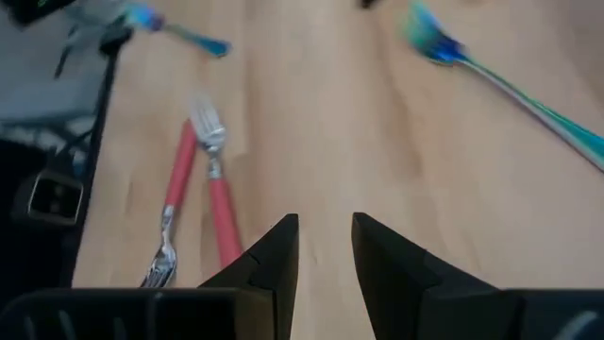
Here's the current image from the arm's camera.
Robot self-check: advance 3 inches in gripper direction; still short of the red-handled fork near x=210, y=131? yes
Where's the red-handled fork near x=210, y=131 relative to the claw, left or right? It's left for the red-handled fork near x=210, y=131.
